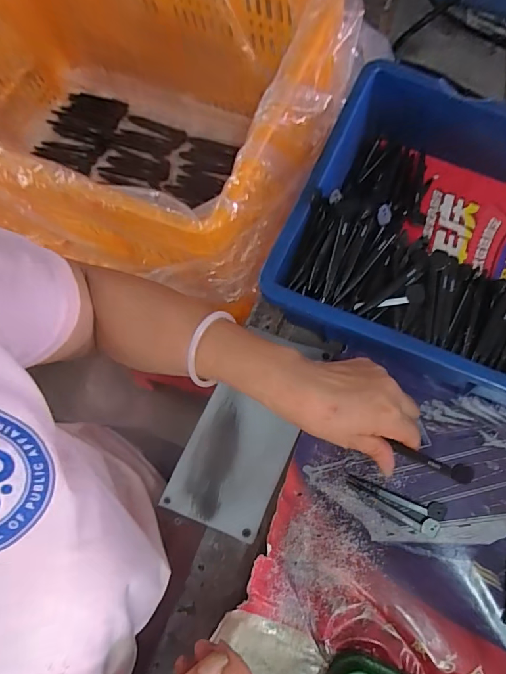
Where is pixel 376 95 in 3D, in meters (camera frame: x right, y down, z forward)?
(0.138, -0.235, 0.465)

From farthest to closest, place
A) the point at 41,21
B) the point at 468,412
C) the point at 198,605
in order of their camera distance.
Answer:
the point at 41,21
the point at 468,412
the point at 198,605

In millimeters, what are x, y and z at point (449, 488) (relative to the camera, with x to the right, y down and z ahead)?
(195, 149, 343)

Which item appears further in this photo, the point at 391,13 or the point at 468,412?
the point at 391,13

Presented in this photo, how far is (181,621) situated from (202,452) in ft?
0.49

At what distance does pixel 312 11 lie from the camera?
0.48 m

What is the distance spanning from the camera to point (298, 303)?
0.37 metres

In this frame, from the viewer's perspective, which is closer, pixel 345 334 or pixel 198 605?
pixel 198 605

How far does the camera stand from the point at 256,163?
415mm

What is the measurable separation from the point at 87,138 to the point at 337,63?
0.44 m

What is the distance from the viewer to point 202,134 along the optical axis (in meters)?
0.77

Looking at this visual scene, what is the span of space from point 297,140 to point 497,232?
23.8 cm

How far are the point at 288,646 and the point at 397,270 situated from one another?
36.0 centimetres

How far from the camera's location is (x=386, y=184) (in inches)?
18.58

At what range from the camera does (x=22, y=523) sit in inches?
8.76

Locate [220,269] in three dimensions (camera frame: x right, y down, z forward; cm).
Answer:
(-2.2, -5.5, 44.1)

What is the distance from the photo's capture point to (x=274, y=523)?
1.090 feet

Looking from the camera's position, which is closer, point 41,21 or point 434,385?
point 434,385

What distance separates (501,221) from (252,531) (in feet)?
1.41

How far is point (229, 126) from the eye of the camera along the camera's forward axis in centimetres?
73.6

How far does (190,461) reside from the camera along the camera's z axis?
1.281ft

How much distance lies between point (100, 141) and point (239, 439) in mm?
579

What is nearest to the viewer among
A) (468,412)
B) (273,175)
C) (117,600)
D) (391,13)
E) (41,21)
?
(117,600)
